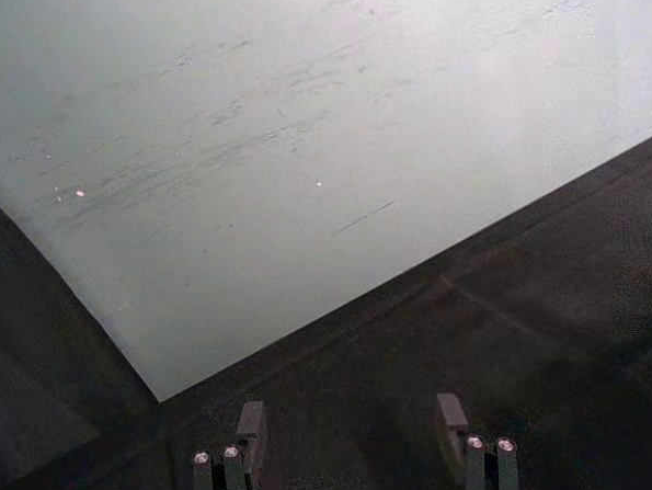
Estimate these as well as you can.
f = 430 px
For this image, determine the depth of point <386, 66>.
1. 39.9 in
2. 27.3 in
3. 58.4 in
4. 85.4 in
2
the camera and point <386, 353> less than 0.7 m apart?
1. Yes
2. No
1
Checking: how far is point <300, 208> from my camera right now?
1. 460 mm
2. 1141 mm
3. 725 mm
3
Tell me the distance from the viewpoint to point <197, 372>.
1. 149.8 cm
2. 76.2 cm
2
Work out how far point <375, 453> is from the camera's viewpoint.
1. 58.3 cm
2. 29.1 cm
2
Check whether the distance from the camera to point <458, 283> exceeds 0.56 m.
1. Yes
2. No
2
